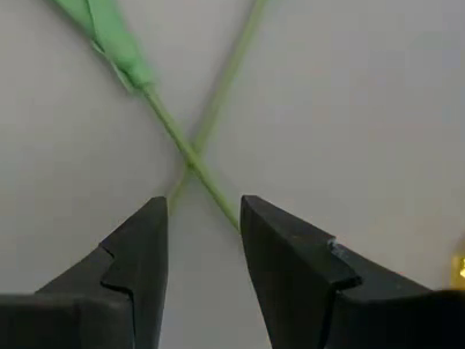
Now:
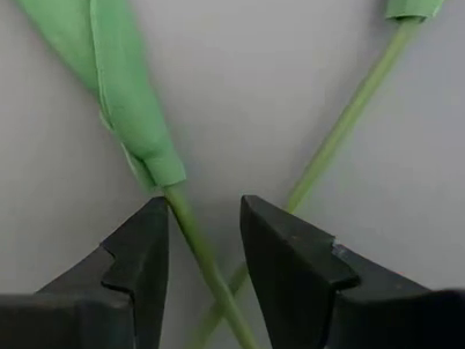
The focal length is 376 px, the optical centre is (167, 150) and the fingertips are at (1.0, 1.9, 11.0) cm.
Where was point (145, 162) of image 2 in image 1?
[127, 72]
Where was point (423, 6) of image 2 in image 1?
out of view
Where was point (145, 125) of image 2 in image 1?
[124, 47]
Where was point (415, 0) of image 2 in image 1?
out of view
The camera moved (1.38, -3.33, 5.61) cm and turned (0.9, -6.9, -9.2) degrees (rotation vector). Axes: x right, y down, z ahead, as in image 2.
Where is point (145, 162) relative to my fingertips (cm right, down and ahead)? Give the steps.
Match in image 1: (127, 72)
Lens distortion: small
Corrected for the turn = (127, 72) rotated by (-0.9, 6.9, 9.2) degrees = (185, 77)
Parallax in y = 77 - 162 = -85 px
Pixels from centre = 77 - 150 = -73 px
Depth = (focal length × move down - pixels from centre × move ahead) / parallax = (376 × (-3.33) - (-73) × 5.61) / (-85) = (-1252.08 - (-409.53)) / (-85) = -842.55 / (-85) = 9.9 cm
Right of the camera = (x - centre x) × depth / focal length = (145 - 167) × 9.9 / 376 = -0.6 cm
Down from the camera = (y - centre y) × depth / focal length = (162 - 150) × 9.9 / 376 = 0.3 cm
From the fingertips = (right, down, depth) - fingertips = (-0.6, 0.3, 9.9) - (1.0, 1.9, 11.0) = (-1.6, -1.6, -1.1) cm
Between the fingers? no
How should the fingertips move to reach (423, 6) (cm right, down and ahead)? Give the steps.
Match in image 1: out of view, so can't triangulate
Depth ≈ 10.3 cm
Right of the camera = (x - centre x) × depth / focal length = (423 - 167) × 10.3 / 376 = 7.0 cm
Down from the camera = (y - centre y) × depth / focal length = (6 - 150) × 10.3 / 376 = -3.9 cm
From the fingertips = (right, down, depth) - fingertips = (7.0, -3.9, 10.3) - (1.0, 1.9, 11.0) = (6.0, -5.8, -0.7) cm
Between the fingers? no
